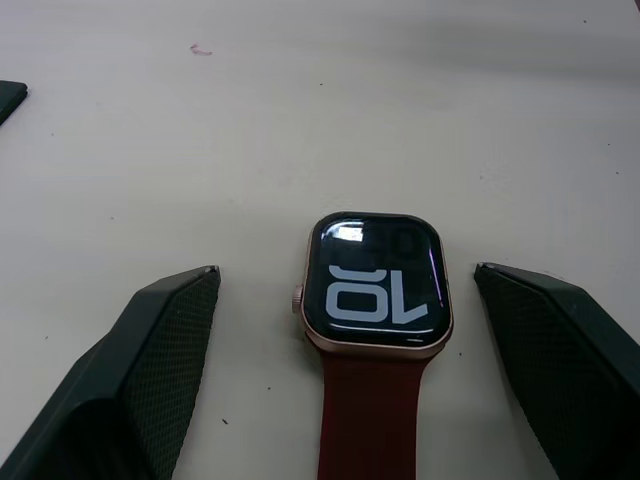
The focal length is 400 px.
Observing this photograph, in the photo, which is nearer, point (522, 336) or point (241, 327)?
point (522, 336)

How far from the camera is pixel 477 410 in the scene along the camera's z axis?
0.091 metres

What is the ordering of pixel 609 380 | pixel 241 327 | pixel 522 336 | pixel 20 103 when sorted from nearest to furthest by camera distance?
pixel 609 380 < pixel 522 336 < pixel 241 327 < pixel 20 103

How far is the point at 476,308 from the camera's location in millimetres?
104

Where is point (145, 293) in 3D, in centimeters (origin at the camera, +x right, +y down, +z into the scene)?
(-3.2, 1.0, 7.3)

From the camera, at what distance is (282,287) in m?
0.109

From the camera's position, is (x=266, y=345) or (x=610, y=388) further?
(x=266, y=345)

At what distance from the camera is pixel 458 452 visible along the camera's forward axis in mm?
86

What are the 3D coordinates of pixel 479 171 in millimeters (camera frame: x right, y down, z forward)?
(54, -23, 132)

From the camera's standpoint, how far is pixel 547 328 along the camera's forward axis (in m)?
0.070

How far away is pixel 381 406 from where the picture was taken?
0.279ft

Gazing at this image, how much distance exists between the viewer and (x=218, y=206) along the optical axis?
0.128 m

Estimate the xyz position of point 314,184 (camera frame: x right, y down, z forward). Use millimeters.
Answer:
(-2, -18, 131)

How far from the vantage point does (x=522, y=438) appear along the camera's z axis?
8.7cm

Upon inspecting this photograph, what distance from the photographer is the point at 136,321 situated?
65 mm

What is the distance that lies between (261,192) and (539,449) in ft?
0.333

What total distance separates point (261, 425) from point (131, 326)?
4.3 centimetres

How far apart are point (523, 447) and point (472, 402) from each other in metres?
0.013

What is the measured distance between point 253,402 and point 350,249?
4.3cm

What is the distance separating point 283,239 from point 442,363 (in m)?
0.056

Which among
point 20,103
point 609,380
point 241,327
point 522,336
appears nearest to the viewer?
point 609,380

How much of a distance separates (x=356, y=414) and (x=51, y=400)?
58 millimetres

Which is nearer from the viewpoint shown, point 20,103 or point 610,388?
point 610,388
